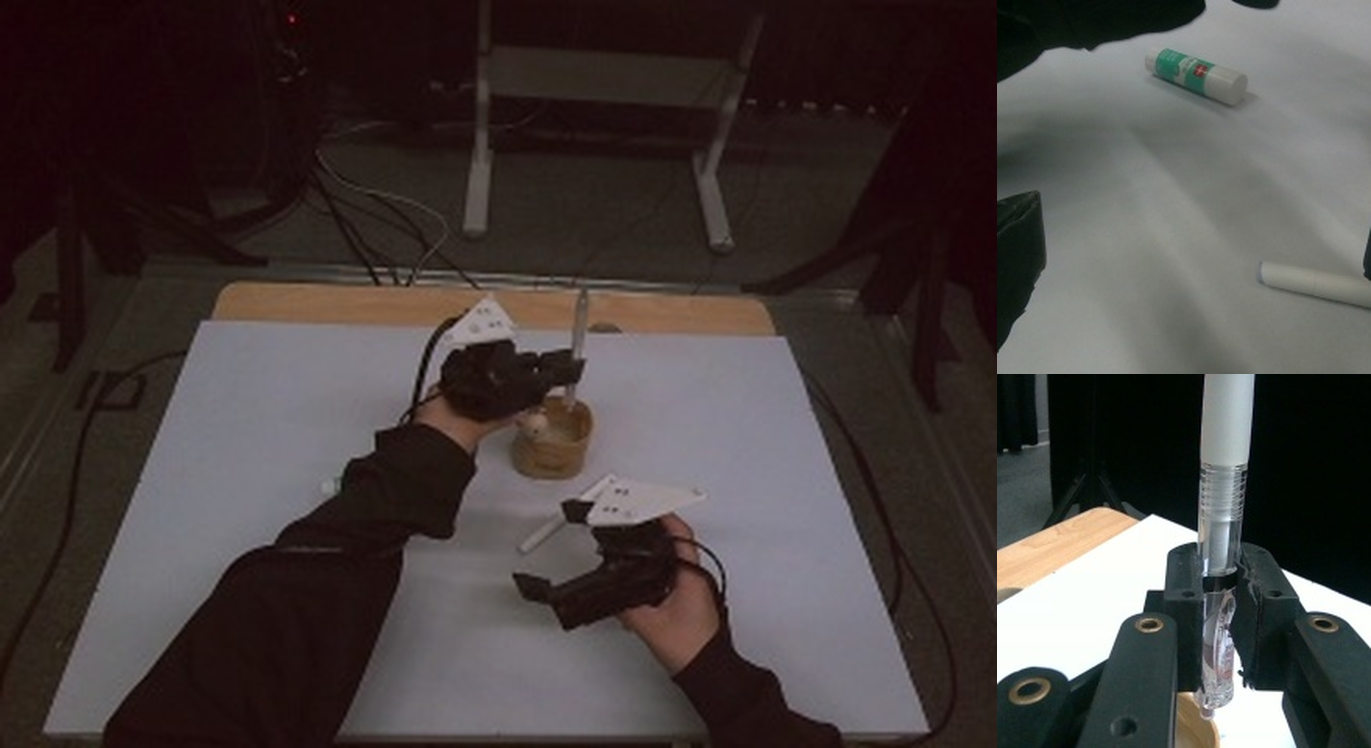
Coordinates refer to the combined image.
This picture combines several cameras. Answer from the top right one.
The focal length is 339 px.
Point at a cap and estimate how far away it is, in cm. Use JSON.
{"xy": [1321, 284], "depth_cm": 16.3}
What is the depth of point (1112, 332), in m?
0.17
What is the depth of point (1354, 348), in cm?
15.2
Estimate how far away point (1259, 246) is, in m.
0.19
